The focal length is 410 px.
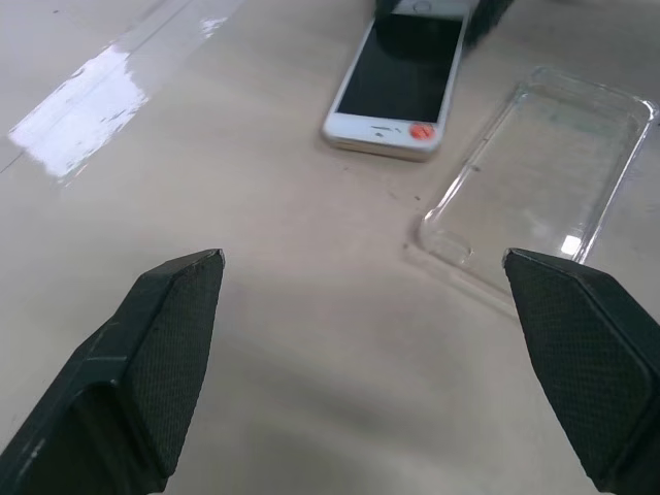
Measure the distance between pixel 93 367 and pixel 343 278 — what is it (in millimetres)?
99

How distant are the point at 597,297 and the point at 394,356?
0.234 feet

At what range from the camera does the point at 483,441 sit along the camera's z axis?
107mm

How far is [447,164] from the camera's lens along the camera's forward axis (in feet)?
0.576

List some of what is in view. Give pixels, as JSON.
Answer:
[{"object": "clear plastic phone case", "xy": [536, 170]}]

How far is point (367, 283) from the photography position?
14.8cm

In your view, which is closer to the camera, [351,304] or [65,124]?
[351,304]

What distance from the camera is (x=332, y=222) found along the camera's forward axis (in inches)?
6.42

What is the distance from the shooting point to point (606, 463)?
0.064 m

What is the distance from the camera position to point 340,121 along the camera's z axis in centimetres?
18.5

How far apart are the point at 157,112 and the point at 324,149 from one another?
0.298 feet

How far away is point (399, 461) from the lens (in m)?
0.111

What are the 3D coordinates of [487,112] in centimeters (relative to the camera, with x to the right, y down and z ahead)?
(7.3, -6.3, 18.9)

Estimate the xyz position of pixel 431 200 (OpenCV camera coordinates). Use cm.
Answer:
(4.1, -2.0, 16.6)

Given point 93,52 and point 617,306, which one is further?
point 93,52

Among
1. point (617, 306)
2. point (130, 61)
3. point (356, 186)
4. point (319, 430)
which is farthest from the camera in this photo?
point (130, 61)

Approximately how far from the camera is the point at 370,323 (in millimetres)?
139
